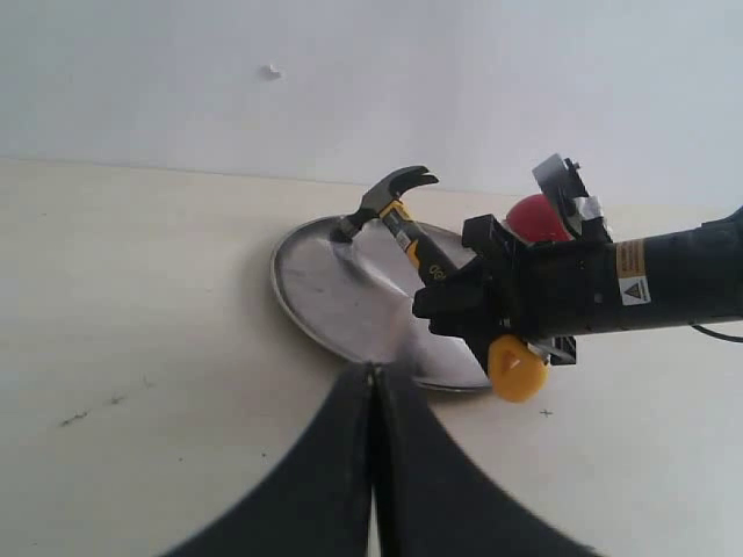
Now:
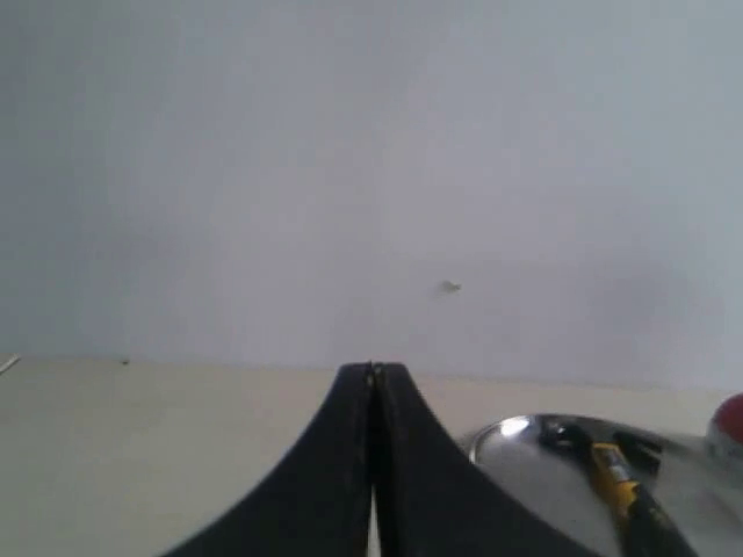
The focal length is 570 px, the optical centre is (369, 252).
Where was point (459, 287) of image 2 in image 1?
[278, 74]
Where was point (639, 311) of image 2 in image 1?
[460, 115]
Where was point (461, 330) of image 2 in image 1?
[281, 124]
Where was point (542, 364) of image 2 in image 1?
[363, 165]
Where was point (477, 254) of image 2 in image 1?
[302, 36]
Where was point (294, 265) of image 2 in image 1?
[68, 26]
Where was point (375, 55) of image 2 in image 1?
out of view
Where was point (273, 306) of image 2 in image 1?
[44, 80]
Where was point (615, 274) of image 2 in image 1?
[444, 73]
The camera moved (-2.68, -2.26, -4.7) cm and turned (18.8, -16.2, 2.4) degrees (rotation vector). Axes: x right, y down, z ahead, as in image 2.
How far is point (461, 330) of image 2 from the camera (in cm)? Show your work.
In image 1: (281, 124)
Lens distortion: small
Corrected for the turn = (281, 124) rotated by (-18.8, 16.2, -2.4) degrees = (444, 315)
Parallax in x = 444 − 461 = -17 px
Pixels from centre = 444 − 369 = 75 px
Depth = (focal length × move right − pixels from centre × move ahead) / parallax = (570 × (-2.68) − 75 × (-4.7)) / (-17) = (-1527.6 − (-352.5)) / (-17) = -1175.1 / (-17) = 69.1 cm
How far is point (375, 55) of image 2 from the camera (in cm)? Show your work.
In image 1: out of view, so can't triangulate
Depth by eye ≈ 59.0 cm
